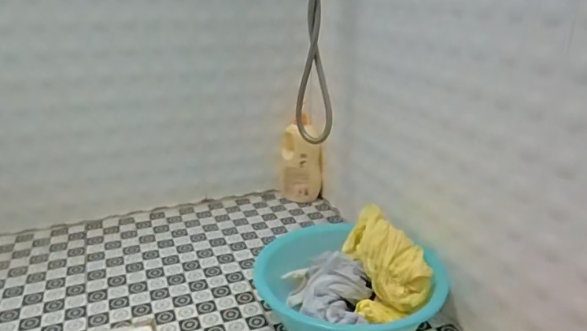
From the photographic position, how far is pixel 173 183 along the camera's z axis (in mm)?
1196

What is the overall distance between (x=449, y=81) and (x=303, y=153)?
0.502 metres

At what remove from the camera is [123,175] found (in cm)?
115.6

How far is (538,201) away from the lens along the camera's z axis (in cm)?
64.8

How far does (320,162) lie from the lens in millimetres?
1254

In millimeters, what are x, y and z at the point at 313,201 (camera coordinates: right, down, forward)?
(51, 90, 1259)

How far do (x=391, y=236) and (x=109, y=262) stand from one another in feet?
1.946

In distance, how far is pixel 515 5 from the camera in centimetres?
60.6

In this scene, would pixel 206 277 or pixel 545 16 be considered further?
pixel 206 277

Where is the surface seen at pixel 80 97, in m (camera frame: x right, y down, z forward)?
(-0.447, -0.143, 1.054)

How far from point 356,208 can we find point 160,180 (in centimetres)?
46.2

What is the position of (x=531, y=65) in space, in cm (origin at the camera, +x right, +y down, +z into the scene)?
(29.7, -12.5, 61.7)

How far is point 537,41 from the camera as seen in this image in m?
0.598

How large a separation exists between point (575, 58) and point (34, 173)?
3.435 ft

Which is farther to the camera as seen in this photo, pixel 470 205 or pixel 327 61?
pixel 327 61

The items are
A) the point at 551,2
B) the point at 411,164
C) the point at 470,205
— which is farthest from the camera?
the point at 411,164

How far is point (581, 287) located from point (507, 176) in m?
0.168

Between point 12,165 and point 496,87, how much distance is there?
0.971 metres

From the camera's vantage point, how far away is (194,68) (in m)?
1.101

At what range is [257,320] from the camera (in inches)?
35.00

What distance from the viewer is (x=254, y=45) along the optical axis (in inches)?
43.65

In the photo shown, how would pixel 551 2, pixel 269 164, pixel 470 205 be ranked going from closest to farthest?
pixel 551 2, pixel 470 205, pixel 269 164
